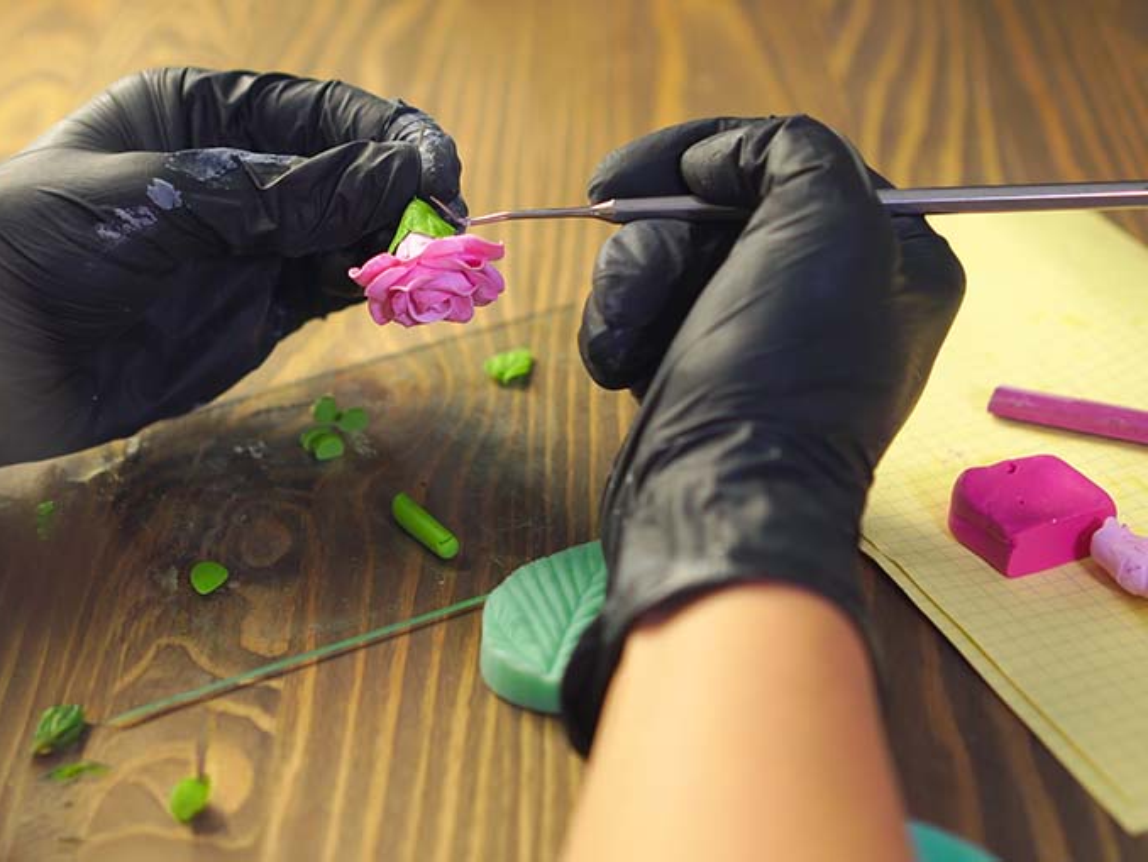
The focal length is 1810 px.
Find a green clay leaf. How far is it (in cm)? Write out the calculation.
Position in the image: (540, 624)
Opposite edges: (502, 696), (590, 542)
Size in pixels = sqrt((590 - 502)**2 + (696 - 542)**2) = 177 px
Actual size ~ 4.3 cm
Distance from the camera = focal length * actual size / size in pixels = 1810 * 4.3 / 177 = 44.0 cm
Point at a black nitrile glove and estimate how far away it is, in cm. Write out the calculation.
Position in the image: (750, 371)
Opposite edges: (588, 747), (816, 122)
Size in pixels = sqrt((816 - 588)**2 + (747 - 122)**2) = 665 px
Actual size ~ 15.2 cm
Distance from the camera = focal length * actual size / size in pixels = 1810 * 15.2 / 665 = 41.4 cm
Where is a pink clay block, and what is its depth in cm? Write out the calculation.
Position in the image: (1026, 513)
Opposite edges: (950, 513), (1114, 512)
Size in pixels = sqrt((1114 - 950)**2 + (513 - 512)**2) = 164 px
Actual size ~ 4.2 cm
Distance from the camera = focal length * actual size / size in pixels = 1810 * 4.2 / 164 = 46.4 cm
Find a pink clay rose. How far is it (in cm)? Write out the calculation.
Position in the image: (430, 280)
Opposite edges: (363, 290), (496, 270)
Size in pixels = sqrt((496 - 363)**2 + (290 - 270)**2) = 134 px
Actual size ~ 3.4 cm
Distance from the camera = focal length * actual size / size in pixels = 1810 * 3.4 / 134 = 45.9 cm
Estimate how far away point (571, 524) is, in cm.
48.3
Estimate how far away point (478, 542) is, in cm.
47.7
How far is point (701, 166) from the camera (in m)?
0.469
